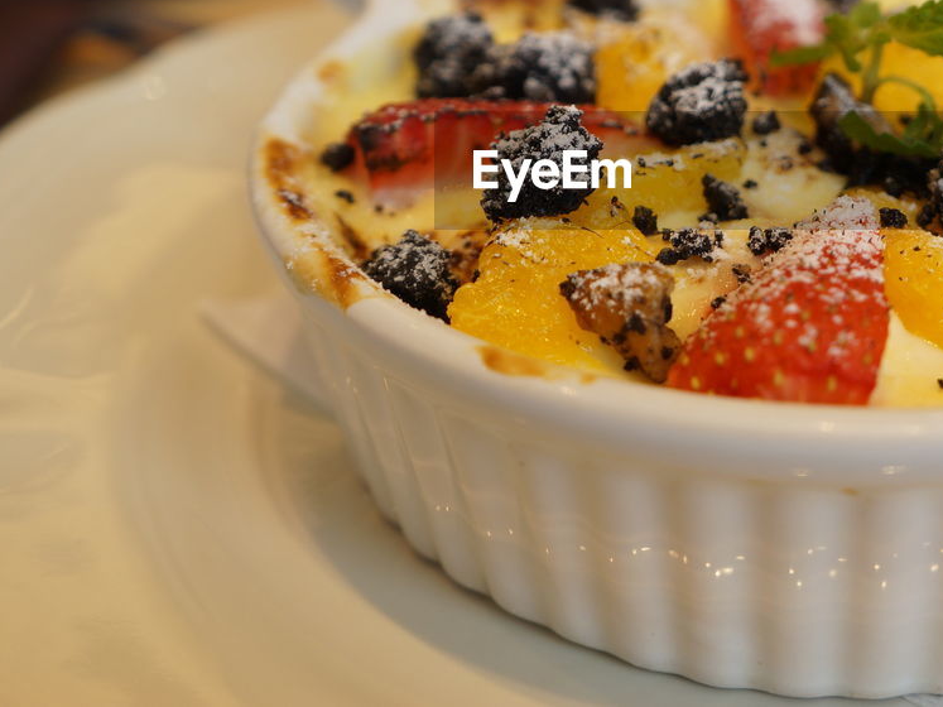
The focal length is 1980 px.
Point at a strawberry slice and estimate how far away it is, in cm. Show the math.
Location: (450, 139)
Endpoints: (352, 158), (630, 123)
Apparent size = √((630 - 352)² + (158 - 123)²) = 280 px
Physical size ≈ 3.3 cm
Distance = focal length × physical size / apparent size = 1980 × 3.3 / 280 = 23.3 cm
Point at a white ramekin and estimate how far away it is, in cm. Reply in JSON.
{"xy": [842, 481], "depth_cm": 18.4}
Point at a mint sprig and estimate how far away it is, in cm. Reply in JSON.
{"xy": [912, 30], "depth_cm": 22.9}
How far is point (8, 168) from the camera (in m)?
0.27
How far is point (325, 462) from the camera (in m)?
0.23
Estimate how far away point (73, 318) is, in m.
0.25
